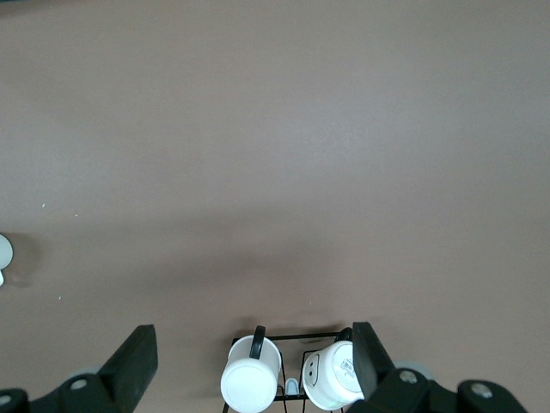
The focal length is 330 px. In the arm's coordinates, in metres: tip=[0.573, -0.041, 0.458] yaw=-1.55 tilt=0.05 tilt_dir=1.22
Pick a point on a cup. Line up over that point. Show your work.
Cup: at (253, 367)
Going straight down, the gripper lands at: (281, 216)
Error right in the picture ≈ -0.042 m
Error up in the picture ≈ -0.213 m
Picture right, in the arm's axes = (cos(yaw), sin(yaw)) = (cos(-1.55), sin(-1.55)) = (0.021, -1.000)
Picture up, in the arm's axes = (-sin(yaw), cos(yaw)) = (1.000, 0.021)
Move = error right × picture right + error up × picture up = -0.042 × (0.021, -1.000) + (-0.213) × (1.000, 0.021) = (-0.214, 0.038) m
New position = tip + move = (0.573, -0.041) + (-0.214, 0.038) = (0.359, -0.003) m
Length of the move = √((-0.214)² + 0.038²) = 0.217 m
Lined up already (within 0.02 m)? 0.217 ≥ 0.02, so no
